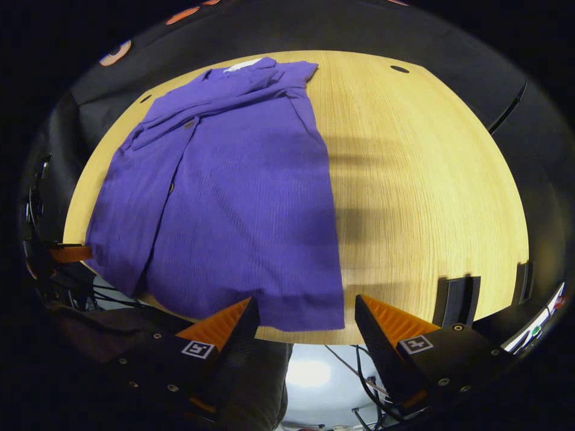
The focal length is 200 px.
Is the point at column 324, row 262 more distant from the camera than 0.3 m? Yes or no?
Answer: no
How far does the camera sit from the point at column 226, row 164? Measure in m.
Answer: It's roughly 0.202 m from the lens.
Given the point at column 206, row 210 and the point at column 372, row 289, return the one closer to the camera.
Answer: Closer: the point at column 372, row 289
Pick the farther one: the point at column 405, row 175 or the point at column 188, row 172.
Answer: Probably the point at column 188, row 172.
